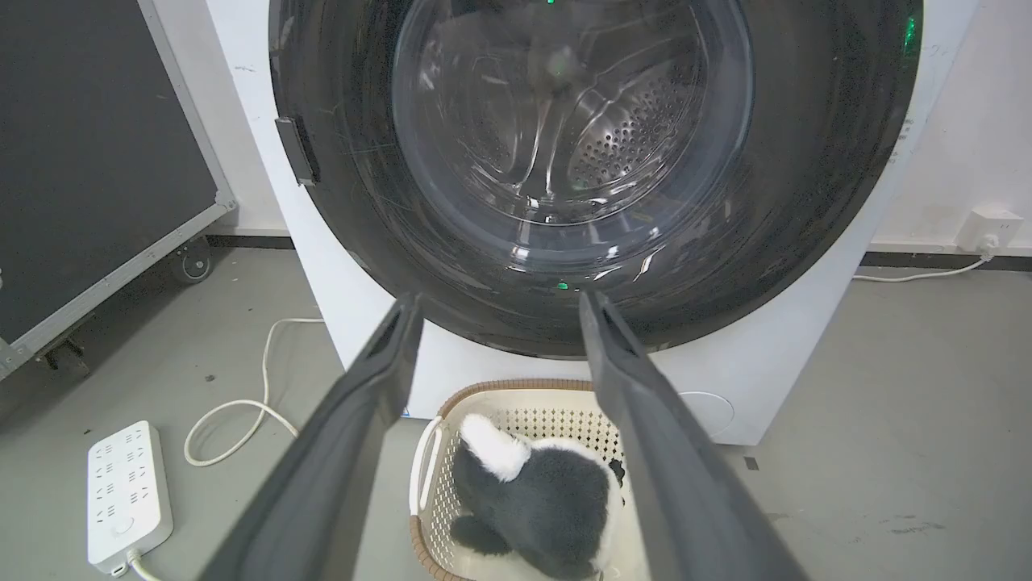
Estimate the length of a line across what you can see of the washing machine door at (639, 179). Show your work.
True span ≈ 46.7 cm
Opposite edges: (306, 179), (876, 179)
Apparent span = 876 - 306 = 570 px
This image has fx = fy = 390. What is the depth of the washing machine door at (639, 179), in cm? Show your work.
Depth = focal length * true span / apparent span = 390 * 46.7 / 570 = 32.0 cm
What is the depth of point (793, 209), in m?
0.308
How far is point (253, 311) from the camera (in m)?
0.931
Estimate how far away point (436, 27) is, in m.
0.323
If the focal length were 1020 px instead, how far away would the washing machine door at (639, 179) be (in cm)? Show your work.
Depth = focal length * true span / apparent span = 1020 * 46.7 / 570 = 83.6 cm
